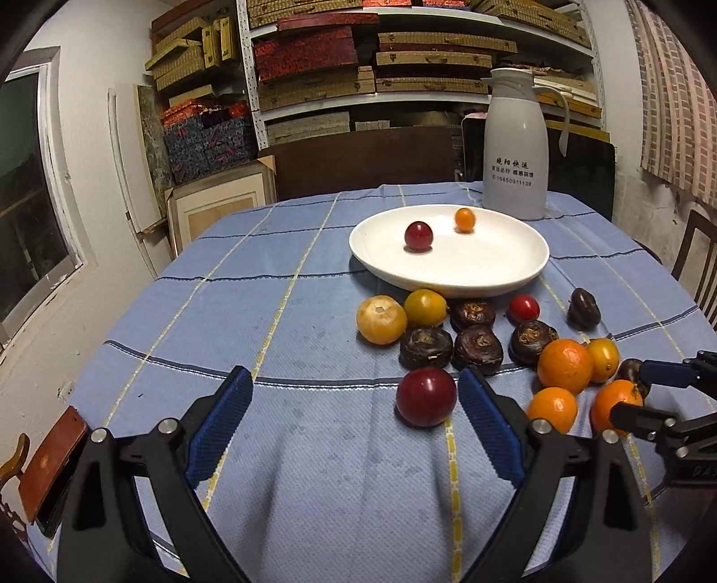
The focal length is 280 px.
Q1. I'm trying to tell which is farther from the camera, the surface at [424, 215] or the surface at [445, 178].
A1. The surface at [445, 178]

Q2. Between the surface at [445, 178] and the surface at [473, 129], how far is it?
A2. 10.9in

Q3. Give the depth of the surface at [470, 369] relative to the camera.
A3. 4.1in

